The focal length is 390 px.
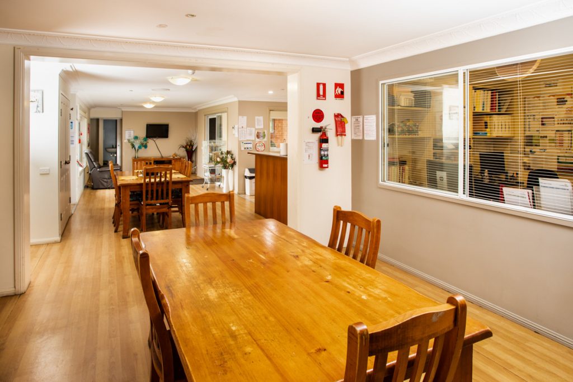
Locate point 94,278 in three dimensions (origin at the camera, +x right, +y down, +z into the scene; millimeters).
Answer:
(-1866, 847, 3791)

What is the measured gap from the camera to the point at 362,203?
14.9ft

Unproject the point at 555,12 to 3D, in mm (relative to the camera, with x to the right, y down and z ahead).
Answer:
(1759, -1166, 2551)

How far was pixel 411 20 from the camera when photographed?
2975mm

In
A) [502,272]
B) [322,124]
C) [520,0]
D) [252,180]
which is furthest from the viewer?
[252,180]

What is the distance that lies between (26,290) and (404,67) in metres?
4.07

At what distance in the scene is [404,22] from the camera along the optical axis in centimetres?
301

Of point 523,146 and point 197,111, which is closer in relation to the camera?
point 523,146

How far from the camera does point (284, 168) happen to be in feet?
18.7

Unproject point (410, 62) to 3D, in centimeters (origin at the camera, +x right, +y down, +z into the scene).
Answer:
(120, -125, 378)

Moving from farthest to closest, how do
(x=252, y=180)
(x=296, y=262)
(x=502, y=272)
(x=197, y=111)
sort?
(x=197, y=111) → (x=252, y=180) → (x=502, y=272) → (x=296, y=262)

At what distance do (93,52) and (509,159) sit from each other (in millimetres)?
3581

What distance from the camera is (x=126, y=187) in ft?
17.5

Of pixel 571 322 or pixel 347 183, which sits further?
pixel 347 183

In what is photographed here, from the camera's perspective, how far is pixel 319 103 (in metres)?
4.38

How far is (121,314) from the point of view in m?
3.03

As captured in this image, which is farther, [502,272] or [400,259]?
[400,259]

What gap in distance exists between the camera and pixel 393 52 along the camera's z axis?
388 centimetres

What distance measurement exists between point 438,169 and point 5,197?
382 cm

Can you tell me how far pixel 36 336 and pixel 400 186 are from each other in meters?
3.37

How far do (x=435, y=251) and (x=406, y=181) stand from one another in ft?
2.57

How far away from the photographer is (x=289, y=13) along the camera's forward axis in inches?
110

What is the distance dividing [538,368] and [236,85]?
20.4ft
